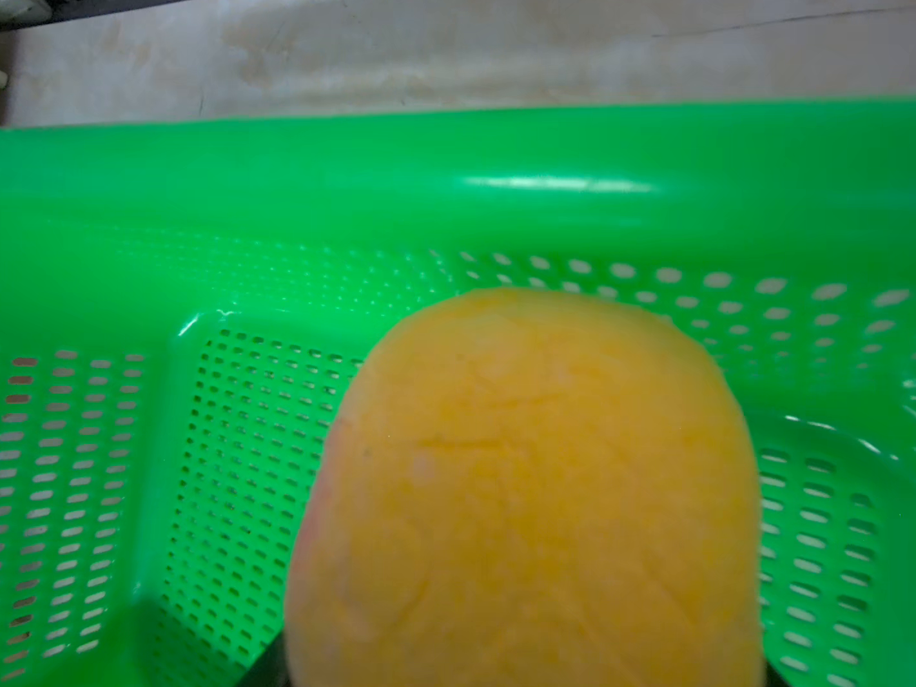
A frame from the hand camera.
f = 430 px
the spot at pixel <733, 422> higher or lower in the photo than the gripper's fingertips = higher
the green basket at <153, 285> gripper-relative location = left: 15.0 centimetres, up: 2.4 centimetres and forward: 11.0 centimetres
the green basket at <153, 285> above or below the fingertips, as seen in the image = above
